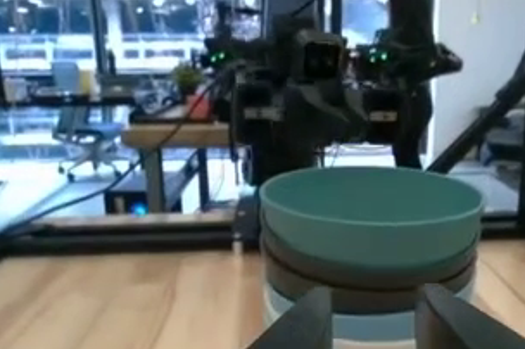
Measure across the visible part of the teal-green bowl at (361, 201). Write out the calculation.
Physical size ~ 13.2 cm
Opposite edges: (263, 218), (480, 218)
Apparent size = 480 - 263 = 217 px
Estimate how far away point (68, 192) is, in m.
4.389
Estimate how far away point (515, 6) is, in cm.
440.7
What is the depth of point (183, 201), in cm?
308.7
